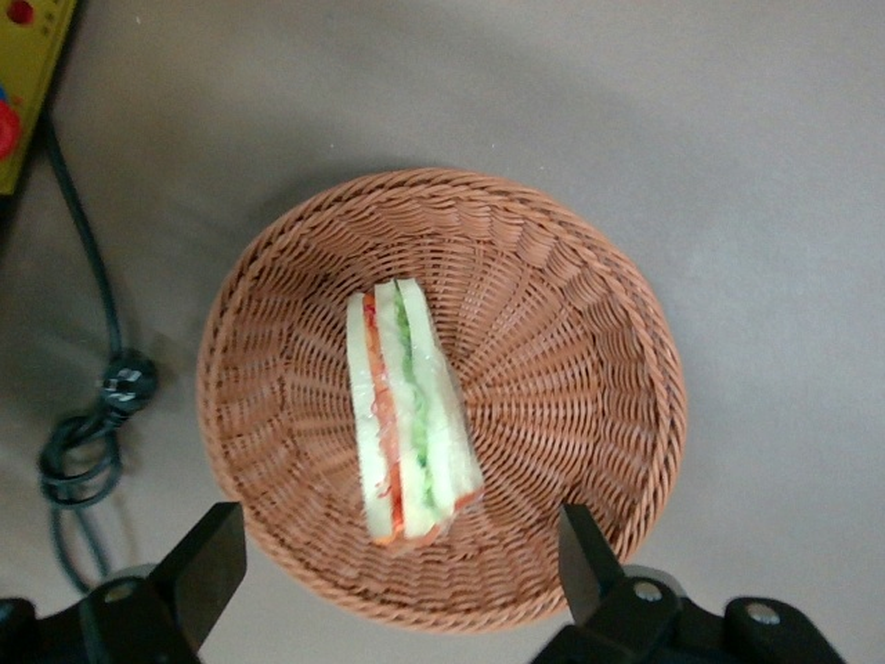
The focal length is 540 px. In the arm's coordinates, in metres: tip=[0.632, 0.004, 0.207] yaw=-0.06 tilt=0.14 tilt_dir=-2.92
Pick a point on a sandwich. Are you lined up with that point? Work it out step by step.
Sandwich: pixel (404, 415)
Where the gripper would land: (454, 386)
Gap right in the image ≈ -0.023 m
Gap up in the image ≈ -0.009 m
Image right, in the arm's axes = (cos(yaw), sin(yaw)) = (cos(-0.06), sin(-0.06)) = (0.998, -0.060)
Image up, in the arm's axes = (-sin(yaw), cos(yaw)) = (0.060, 0.998)
Move = gap right · image right + gap up · image up = -0.023 · (0.998, -0.060) + (-0.009) · (0.060, 0.998) = (-0.023, -0.008) m
Goal = tip + move = (0.632, 0.004) + (-0.023, -0.008) = (0.609, -0.004) m
Distance to move = √((-0.023)² + (-0.008)²) = 0.024 m
Lined up (within 0.02 m)? 0.024 ≥ 0.02, so no
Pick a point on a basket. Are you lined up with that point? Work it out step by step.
Basket: pixel (581, 374)
Where the gripper would land: (454, 386)
Gap right in the image ≈ 0.075 m
Gap up in the image ≈ -0.008 m (measured parallel to the ground, though from here the point appears above the landing spot)
Image right, in the arm's axes = (cos(yaw), sin(yaw)) = (cos(-0.06), sin(-0.06)) = (0.998, -0.060)
Image up, in the arm's axes = (-sin(yaw), cos(yaw)) = (0.060, 0.998)
Move = gap right · image right + gap up · image up = 0.075 · (0.998, -0.060) + (-0.008) · (0.060, 0.998) = (0.074, -0.012) m
Goal = tip + move = (0.632, 0.004) + (0.074, -0.012) = (0.706, -0.008) m
Distance to move = √(0.074² + (-0.012)²) = 0.075 m
Lined up (within 0.02 m)? 0.075 ≥ 0.02, so no
